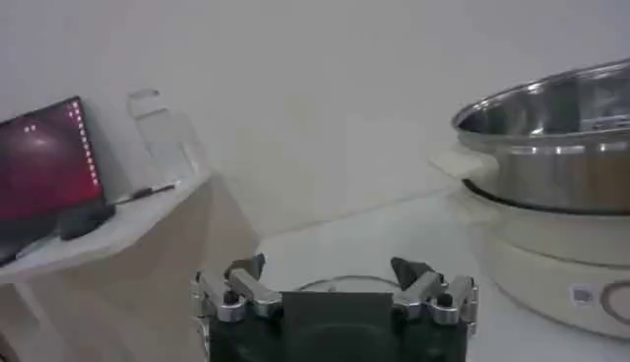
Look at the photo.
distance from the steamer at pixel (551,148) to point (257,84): 58.2 centimetres.
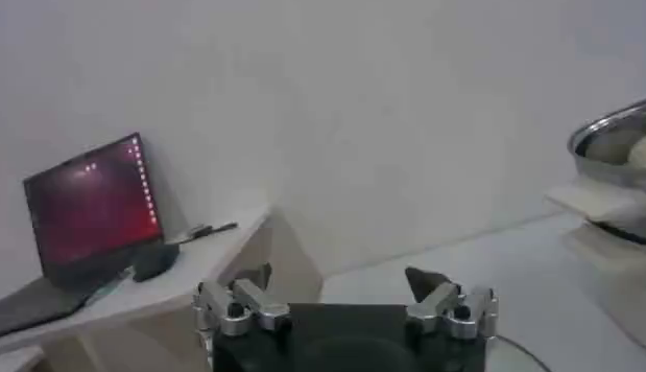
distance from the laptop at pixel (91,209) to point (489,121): 90.7 centimetres.
